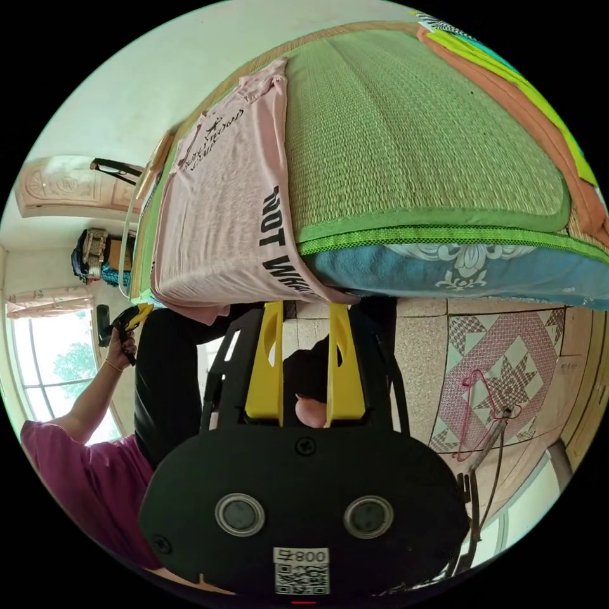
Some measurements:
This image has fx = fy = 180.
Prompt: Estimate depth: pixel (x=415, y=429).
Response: Roughly 0.642 meters.

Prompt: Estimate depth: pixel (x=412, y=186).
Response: Roughly 0.120 meters.

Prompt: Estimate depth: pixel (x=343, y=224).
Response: Roughly 0.155 meters.

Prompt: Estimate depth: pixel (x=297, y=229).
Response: Roughly 0.183 meters.

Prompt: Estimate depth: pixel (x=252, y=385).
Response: Roughly 0.068 meters.

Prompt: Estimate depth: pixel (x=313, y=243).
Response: Roughly 0.176 meters.

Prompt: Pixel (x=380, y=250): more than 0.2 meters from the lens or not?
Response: Nope.

